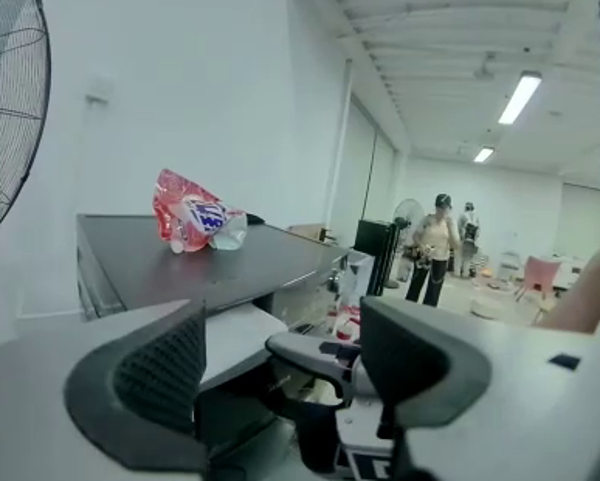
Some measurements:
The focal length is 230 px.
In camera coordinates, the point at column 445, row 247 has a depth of 221.1 cm.
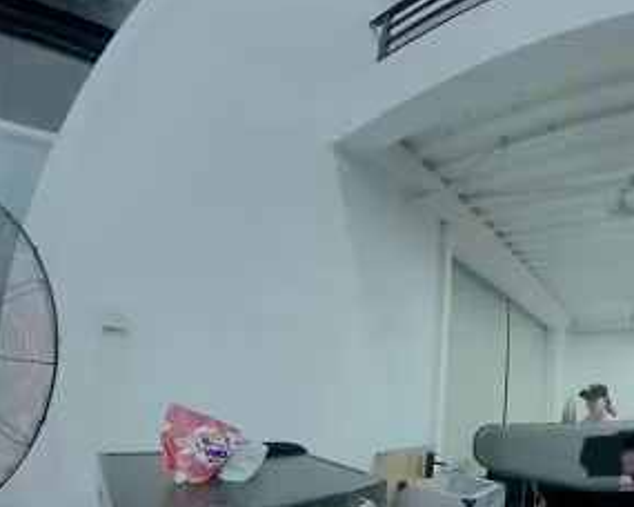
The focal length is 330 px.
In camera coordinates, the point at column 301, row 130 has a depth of 190.5 cm.
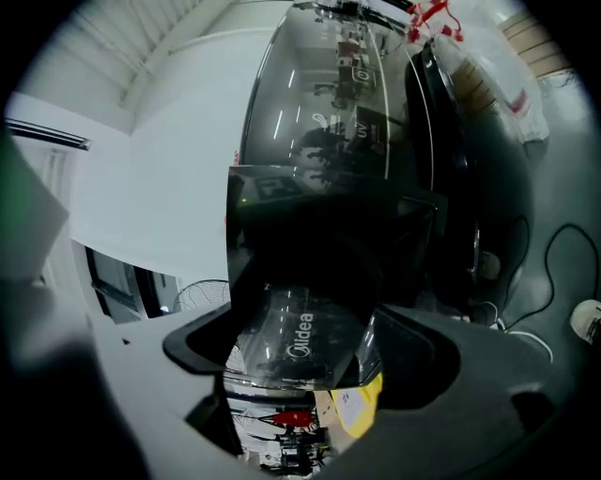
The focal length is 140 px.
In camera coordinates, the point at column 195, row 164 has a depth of 76.5 cm.
